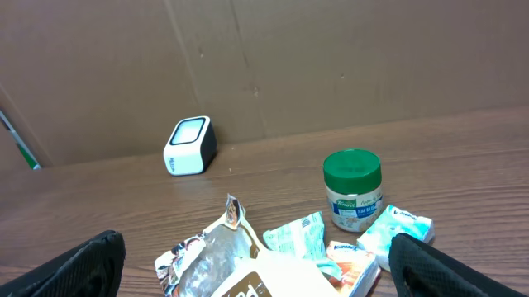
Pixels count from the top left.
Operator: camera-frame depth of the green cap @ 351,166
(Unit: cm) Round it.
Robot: 32 cm
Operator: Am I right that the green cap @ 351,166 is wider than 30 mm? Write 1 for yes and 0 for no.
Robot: 1
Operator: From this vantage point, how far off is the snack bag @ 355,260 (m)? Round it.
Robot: 0.26 m
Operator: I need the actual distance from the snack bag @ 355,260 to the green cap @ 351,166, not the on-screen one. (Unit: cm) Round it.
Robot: 10 cm
